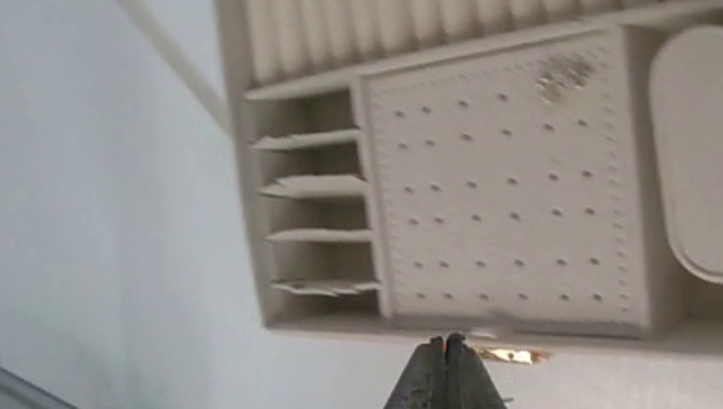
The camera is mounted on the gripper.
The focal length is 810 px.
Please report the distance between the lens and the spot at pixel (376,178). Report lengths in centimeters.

30.8cm

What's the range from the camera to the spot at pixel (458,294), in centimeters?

29.0cm

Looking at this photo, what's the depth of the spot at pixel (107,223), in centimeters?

57.8cm

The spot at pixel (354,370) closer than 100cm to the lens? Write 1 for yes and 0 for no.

1

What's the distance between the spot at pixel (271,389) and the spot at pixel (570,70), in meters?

0.306m

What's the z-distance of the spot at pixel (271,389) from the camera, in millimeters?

487mm

